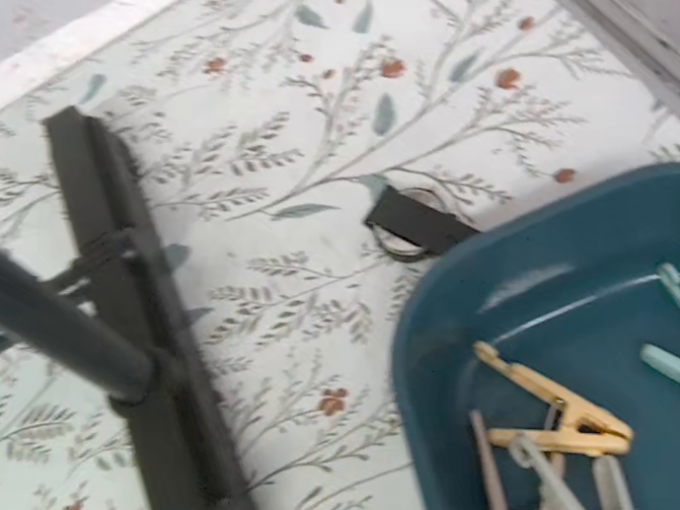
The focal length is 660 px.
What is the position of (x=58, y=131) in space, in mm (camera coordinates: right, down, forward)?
(-163, -67, 433)

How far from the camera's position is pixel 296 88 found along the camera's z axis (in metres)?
0.437

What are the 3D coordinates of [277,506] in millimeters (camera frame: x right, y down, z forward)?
(-26, 109, 309)

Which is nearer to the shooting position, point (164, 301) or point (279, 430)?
point (279, 430)

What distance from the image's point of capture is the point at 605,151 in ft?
1.110

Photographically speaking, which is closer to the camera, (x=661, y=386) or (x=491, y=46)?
(x=661, y=386)

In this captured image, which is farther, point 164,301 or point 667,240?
point 164,301

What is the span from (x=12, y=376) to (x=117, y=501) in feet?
0.353

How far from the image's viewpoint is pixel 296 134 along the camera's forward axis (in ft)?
1.371

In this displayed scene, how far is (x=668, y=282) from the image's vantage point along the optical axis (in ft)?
0.930

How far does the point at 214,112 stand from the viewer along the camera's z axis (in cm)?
45.2

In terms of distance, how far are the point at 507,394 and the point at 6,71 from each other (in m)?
0.447

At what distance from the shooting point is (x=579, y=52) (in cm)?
37.6

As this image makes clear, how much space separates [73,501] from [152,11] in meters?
0.336

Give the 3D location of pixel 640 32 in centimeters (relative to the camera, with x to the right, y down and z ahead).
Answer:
(20.5, -14.0, 42.9)

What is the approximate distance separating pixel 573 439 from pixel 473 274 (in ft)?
0.252

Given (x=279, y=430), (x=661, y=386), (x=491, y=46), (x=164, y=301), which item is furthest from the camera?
(x=491, y=46)

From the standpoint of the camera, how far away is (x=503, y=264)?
0.893 ft

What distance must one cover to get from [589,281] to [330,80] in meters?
0.215

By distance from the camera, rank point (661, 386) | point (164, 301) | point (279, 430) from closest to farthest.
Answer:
1. point (661, 386)
2. point (279, 430)
3. point (164, 301)

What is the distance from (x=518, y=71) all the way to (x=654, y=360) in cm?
18.8

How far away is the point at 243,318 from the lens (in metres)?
0.365

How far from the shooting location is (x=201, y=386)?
340mm
